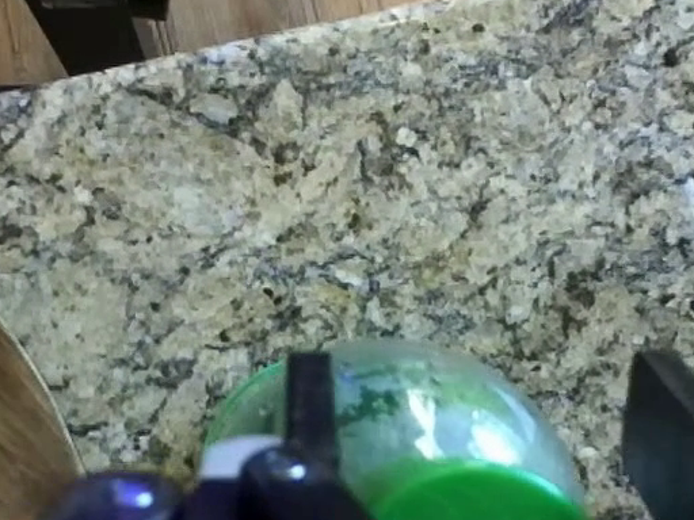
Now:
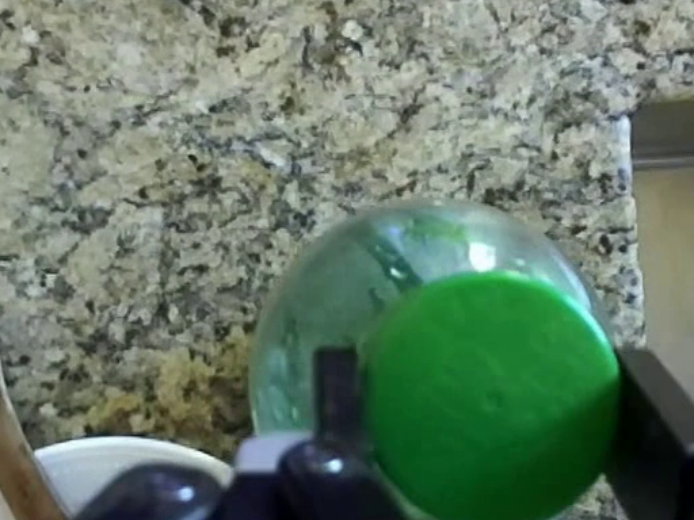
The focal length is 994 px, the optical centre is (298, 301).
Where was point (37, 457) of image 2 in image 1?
out of view
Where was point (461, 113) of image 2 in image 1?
[529, 201]
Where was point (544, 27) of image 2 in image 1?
[594, 103]
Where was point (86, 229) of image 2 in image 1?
[171, 383]
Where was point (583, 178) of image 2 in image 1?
[661, 246]
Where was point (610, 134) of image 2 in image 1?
[680, 198]
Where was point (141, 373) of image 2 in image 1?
out of view
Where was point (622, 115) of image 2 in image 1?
[688, 177]
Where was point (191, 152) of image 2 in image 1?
[266, 286]
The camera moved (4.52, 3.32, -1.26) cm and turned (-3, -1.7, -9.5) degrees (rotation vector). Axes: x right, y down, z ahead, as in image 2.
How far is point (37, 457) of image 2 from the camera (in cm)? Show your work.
In image 1: out of view, so can't triangulate
Depth by eye ≈ 39.3 cm
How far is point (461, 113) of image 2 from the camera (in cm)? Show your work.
In image 1: (529, 201)
Lens distortion: small
Without the rotation = (529, 201) rotated by (3, 1.7, 9.5) degrees = (579, 190)
Shift in x = 579 - 461 = 118 px
Pixels from centre = 579 - 298 = 281 px
Depth = (focal length · move right - pixels from centre · move ahead) / shift = (994 · 4.52 - 281 · (-1.26)) / 118 = (4492.88 - (-354.06)) / 118 = 4846.94 / 118 = 41.1 cm
